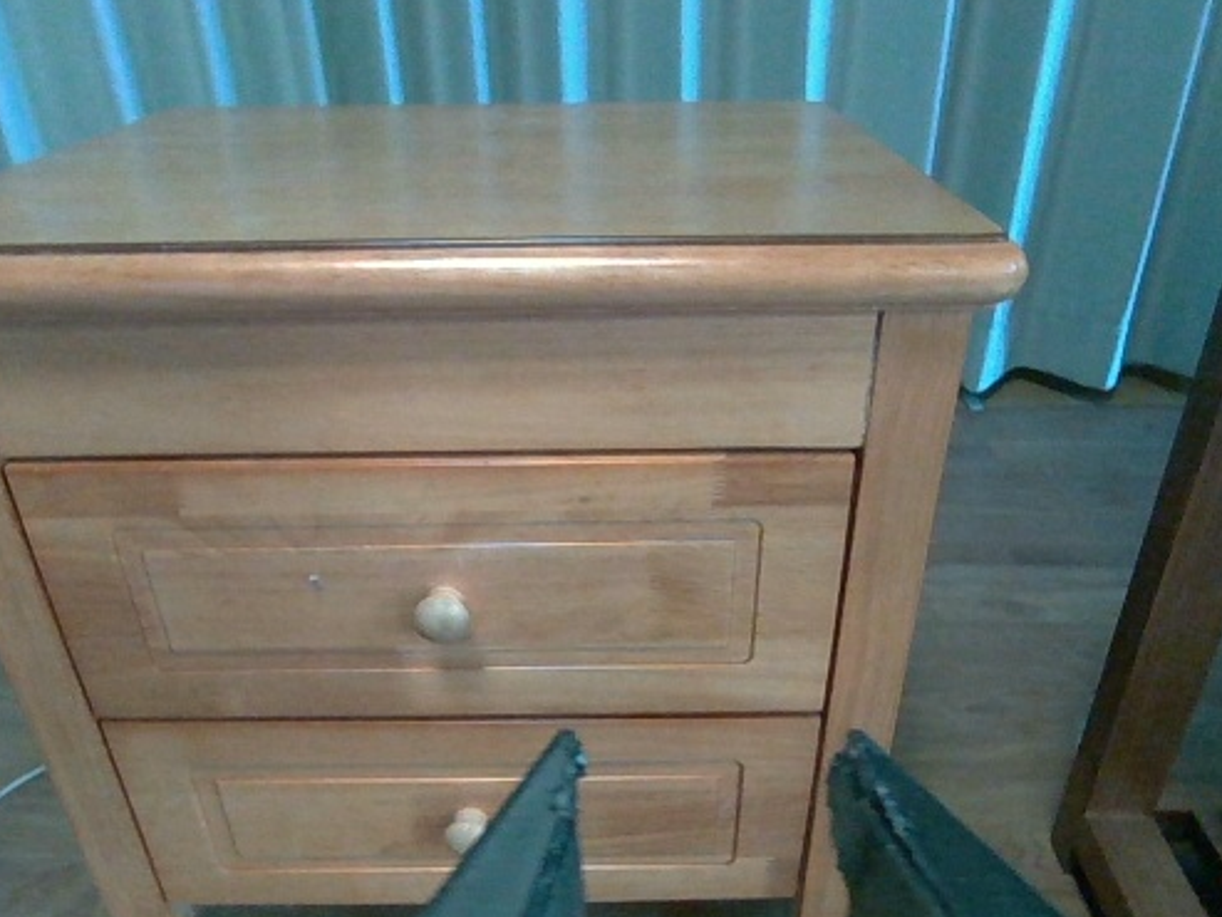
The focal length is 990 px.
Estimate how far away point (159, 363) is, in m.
0.403
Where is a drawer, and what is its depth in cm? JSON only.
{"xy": [256, 811], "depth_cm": 54.5}
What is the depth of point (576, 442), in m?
0.428
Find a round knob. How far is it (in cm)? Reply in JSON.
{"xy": [444, 620], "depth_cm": 46.1}
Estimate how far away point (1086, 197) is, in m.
1.415
